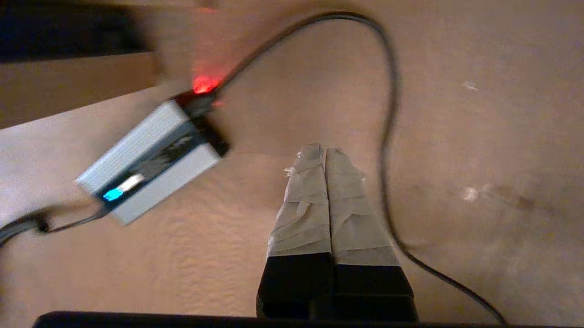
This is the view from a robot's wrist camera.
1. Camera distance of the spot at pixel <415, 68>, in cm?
38.2cm.
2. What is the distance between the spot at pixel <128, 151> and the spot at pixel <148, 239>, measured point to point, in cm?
21.0cm.
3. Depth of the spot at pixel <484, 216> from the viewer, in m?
0.458m.
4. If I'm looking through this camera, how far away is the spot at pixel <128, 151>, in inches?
16.5in.
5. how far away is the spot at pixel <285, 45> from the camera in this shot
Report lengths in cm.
38.6cm.
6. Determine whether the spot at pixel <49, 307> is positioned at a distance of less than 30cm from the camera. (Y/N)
N.
